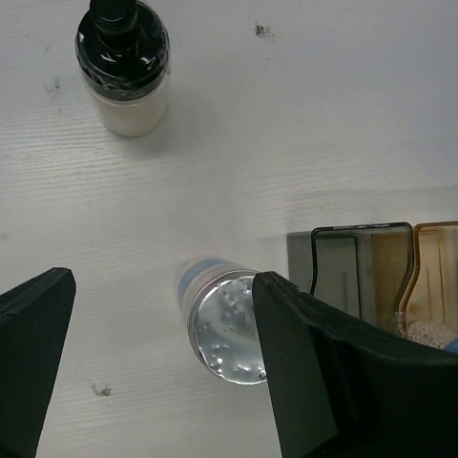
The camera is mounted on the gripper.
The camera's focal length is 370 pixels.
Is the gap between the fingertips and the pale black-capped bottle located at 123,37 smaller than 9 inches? Yes
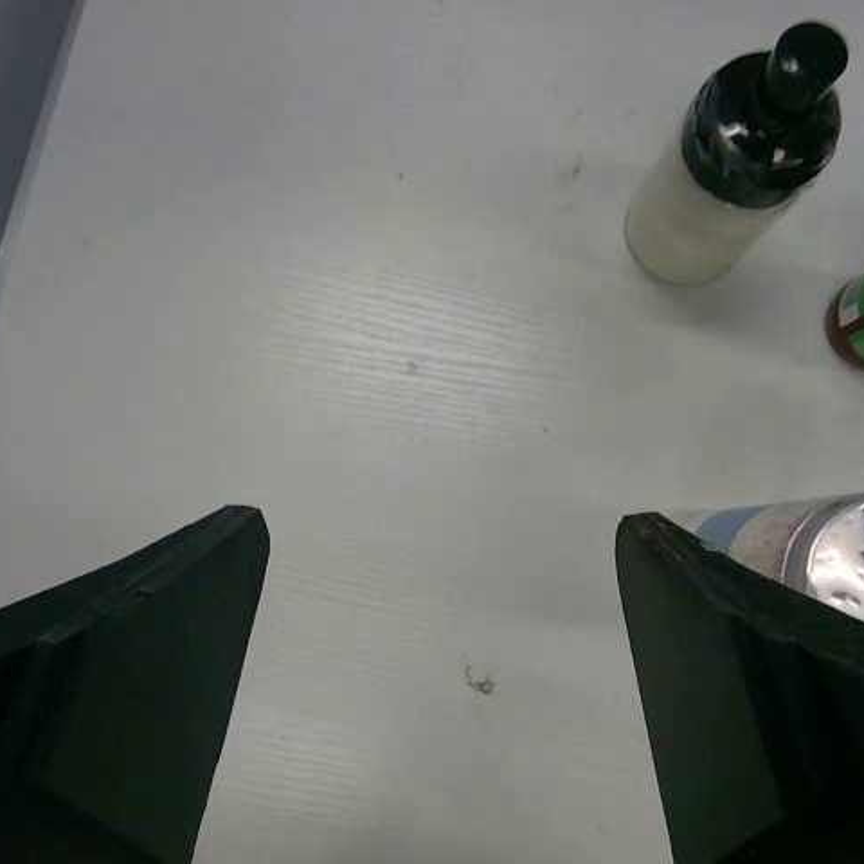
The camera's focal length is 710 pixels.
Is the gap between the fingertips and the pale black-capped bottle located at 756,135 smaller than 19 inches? Yes
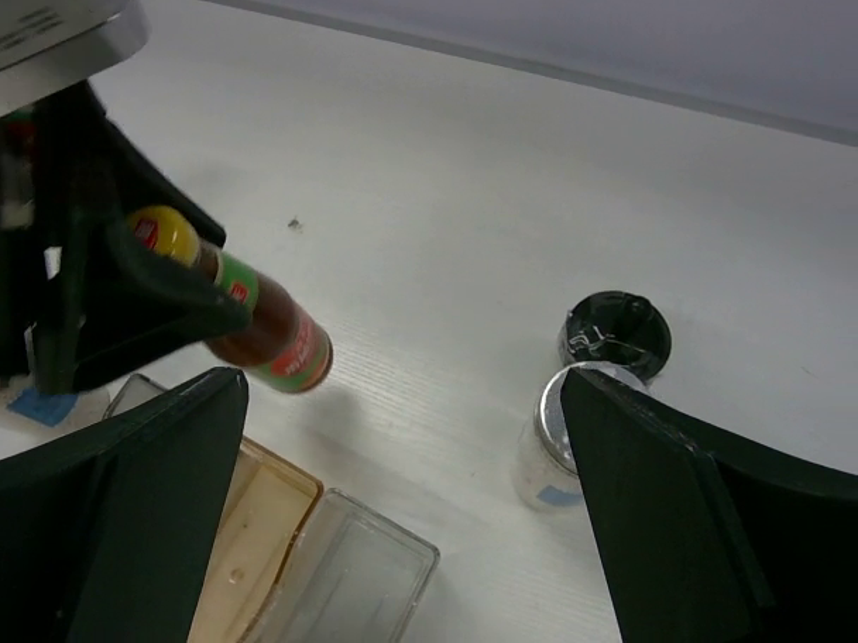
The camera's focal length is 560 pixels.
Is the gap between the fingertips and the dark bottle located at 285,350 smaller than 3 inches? No
